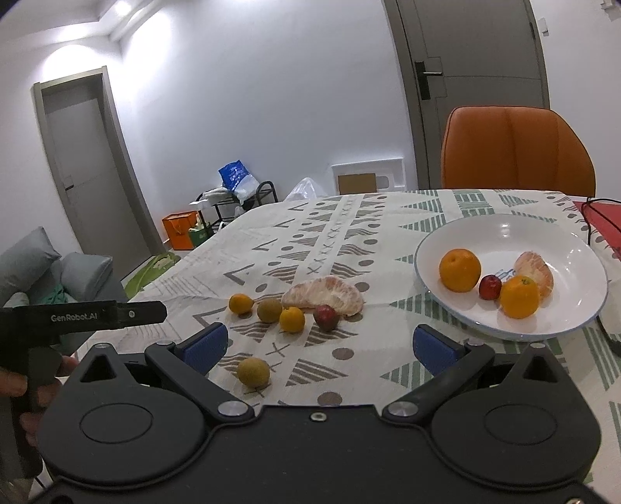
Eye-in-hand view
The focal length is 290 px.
how far away is pixel (370,285) from the camera in this shot
Measure in centimetres. Maybe 31.2 centimeters.
Need to know the nearer one: pixel (305,330) or pixel (189,28). Pixel (305,330), I think.
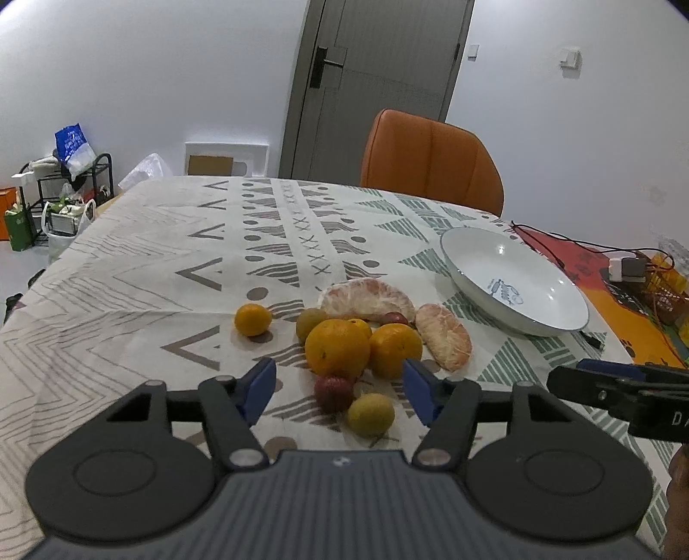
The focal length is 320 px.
how far away is pixel (195,280) from the camera in this shot
Measure in centimetres. Maybe 26.0 centimeters.
Need to know the nearer one: pixel (228,245) or pixel (240,88). Pixel (228,245), I think.
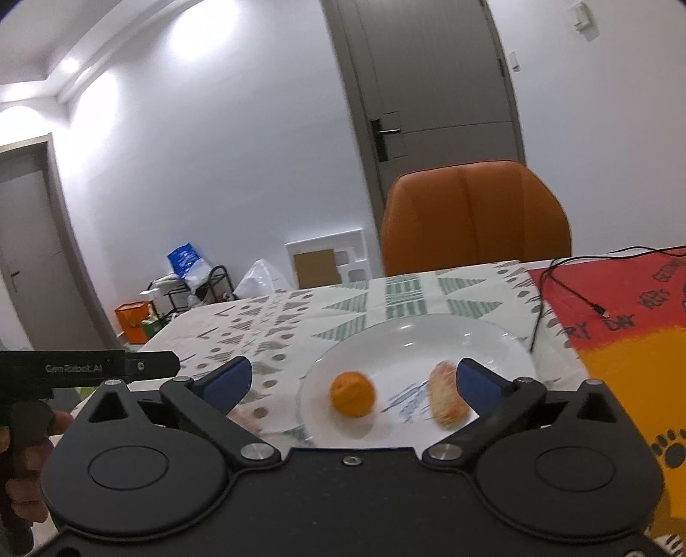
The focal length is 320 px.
how far away is pixel (220,238) from the camera in this shot
Measure in centimetres. Maybe 190.5 centimeters.
Need to know the nearer one: pixel (546,56) or pixel (171,188). Pixel (546,56), I think.
